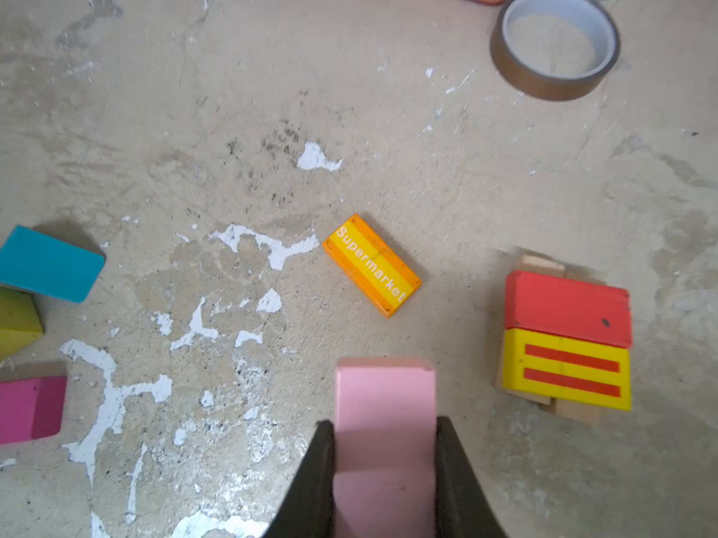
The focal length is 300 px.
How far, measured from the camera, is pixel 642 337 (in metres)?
0.17

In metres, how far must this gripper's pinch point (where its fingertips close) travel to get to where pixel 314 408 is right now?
0.09

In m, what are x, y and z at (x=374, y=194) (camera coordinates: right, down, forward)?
(0.011, -0.047, 0.206)

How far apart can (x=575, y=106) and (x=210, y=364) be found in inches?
11.85

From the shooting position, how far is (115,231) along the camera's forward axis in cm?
20.7

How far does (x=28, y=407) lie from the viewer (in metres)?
0.17

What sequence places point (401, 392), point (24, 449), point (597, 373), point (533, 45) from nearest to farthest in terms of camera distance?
point (401, 392) → point (597, 373) → point (24, 449) → point (533, 45)

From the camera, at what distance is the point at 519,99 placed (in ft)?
0.73

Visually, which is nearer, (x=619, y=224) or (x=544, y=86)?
(x=619, y=224)

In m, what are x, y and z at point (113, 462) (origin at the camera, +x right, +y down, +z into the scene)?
(-0.132, 0.097, 0.172)

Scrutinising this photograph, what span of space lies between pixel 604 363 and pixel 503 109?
0.17 metres

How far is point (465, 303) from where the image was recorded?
7.26 inches

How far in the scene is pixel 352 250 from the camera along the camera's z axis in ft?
0.59

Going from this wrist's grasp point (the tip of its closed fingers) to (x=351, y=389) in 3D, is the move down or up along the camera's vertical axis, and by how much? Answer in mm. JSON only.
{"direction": "up", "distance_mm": 17}

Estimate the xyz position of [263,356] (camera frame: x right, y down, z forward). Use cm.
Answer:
(-5.5, 4.8, 18.2)

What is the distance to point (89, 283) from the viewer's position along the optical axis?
197mm

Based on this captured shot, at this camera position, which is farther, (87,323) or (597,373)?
(87,323)

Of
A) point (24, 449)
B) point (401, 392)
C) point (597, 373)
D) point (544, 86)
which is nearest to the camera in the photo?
point (401, 392)

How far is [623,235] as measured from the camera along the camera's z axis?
19.1 cm

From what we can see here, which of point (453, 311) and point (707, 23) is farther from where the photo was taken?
point (707, 23)

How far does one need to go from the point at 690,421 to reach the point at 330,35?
0.34 metres

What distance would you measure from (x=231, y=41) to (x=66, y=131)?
133mm

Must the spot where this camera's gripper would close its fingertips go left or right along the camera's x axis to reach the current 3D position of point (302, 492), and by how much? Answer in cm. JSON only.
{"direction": "left", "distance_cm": 1.7}

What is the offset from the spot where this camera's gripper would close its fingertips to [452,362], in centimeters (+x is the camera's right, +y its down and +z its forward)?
(5.1, 0.2, 8.1)

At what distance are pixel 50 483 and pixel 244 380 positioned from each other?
10.8 cm

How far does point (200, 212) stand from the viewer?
208 mm

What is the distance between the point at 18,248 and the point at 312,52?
0.22m
